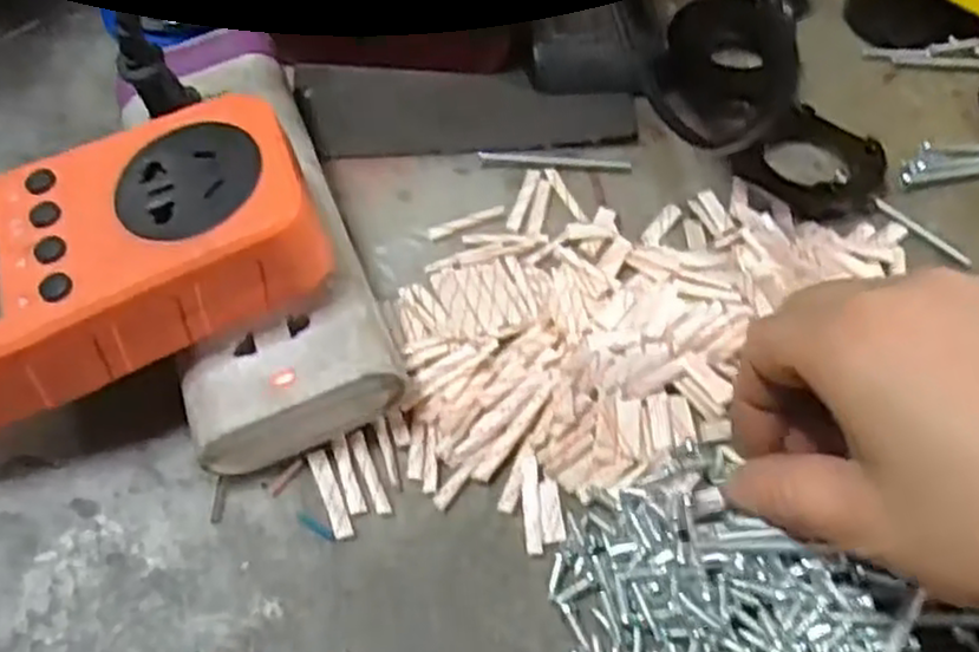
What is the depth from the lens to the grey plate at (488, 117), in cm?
36.5
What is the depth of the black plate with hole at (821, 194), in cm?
35.0
